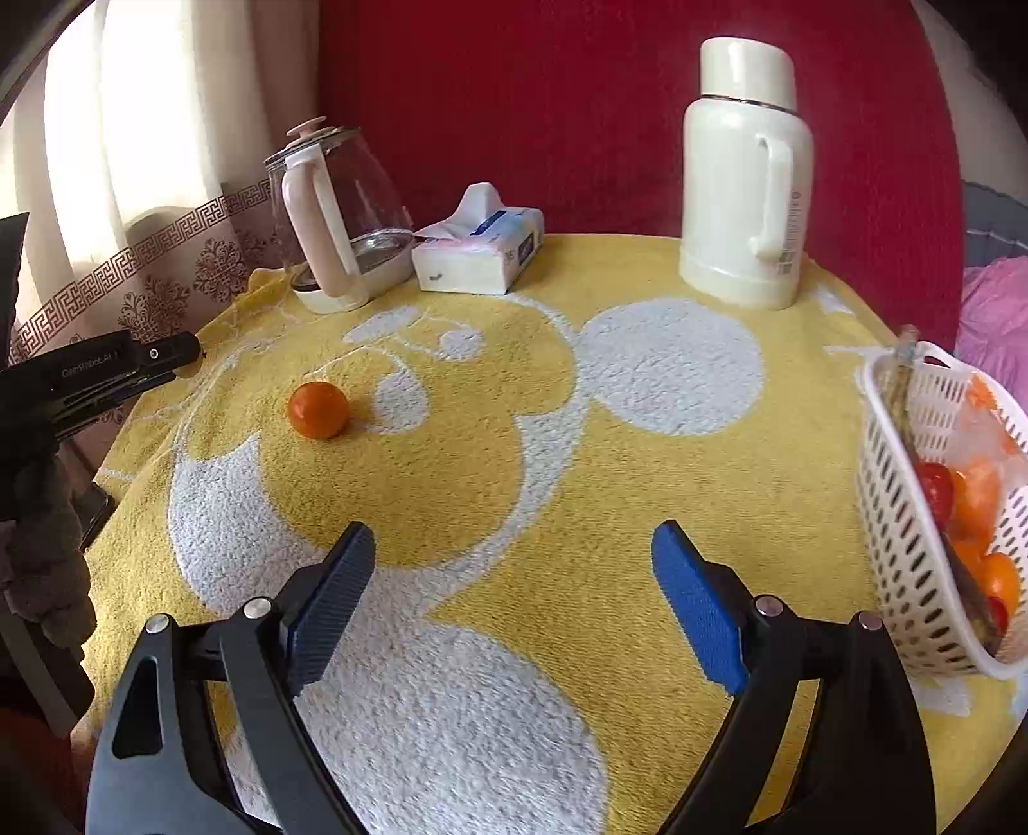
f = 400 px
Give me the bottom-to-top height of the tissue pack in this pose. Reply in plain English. I'd say 6.7 cm.
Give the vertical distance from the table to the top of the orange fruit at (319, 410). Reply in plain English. It reaches 2.8 cm.
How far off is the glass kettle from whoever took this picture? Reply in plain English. The glass kettle sits about 31.2 cm away.
